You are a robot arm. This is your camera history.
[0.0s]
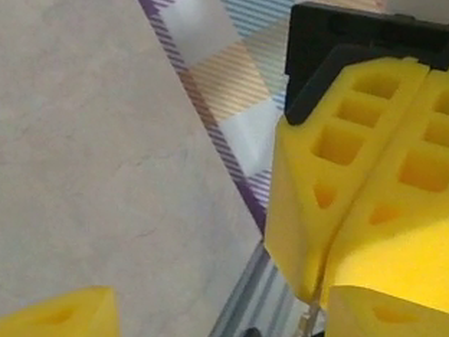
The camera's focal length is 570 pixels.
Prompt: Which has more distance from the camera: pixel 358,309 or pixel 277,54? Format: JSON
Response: {"answer": "pixel 277,54"}

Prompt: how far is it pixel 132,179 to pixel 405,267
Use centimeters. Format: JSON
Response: {"answer_cm": 44.8}

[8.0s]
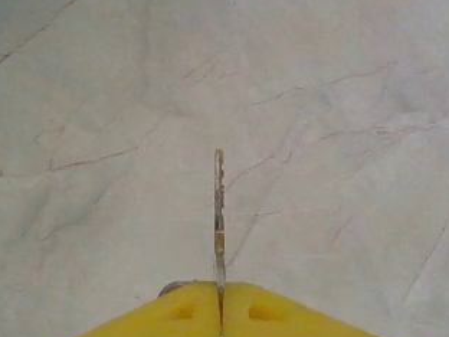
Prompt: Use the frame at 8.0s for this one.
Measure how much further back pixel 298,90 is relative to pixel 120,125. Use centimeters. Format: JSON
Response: {"answer_cm": 5.3}

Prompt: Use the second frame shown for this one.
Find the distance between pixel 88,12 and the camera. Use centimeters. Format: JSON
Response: {"answer_cm": 19.7}

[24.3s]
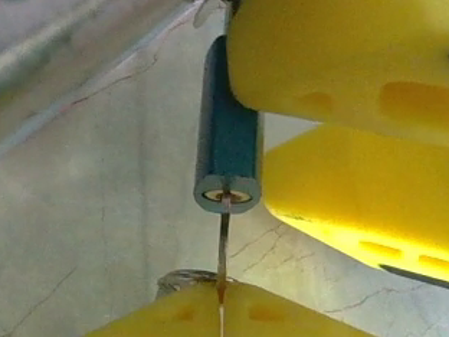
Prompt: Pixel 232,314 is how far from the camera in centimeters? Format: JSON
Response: {"answer_cm": 8.2}

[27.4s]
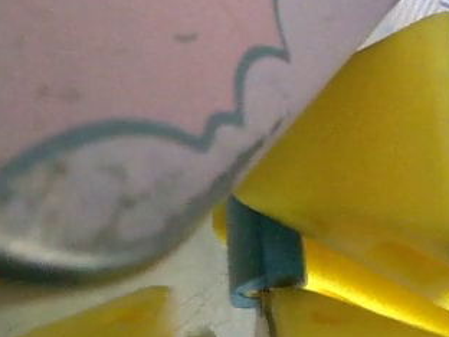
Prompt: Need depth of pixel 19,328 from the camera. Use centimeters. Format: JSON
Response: {"answer_cm": 10.8}

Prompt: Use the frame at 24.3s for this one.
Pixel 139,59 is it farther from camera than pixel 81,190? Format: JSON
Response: {"answer": true}

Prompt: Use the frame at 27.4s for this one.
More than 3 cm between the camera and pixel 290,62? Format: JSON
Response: {"answer": true}

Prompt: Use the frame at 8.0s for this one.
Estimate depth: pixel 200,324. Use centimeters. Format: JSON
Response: {"answer_cm": 7.9}

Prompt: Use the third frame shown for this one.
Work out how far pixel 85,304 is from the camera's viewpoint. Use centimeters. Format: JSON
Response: {"answer_cm": 10.6}

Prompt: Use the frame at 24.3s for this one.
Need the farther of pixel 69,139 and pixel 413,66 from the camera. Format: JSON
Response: {"answer": "pixel 69,139"}

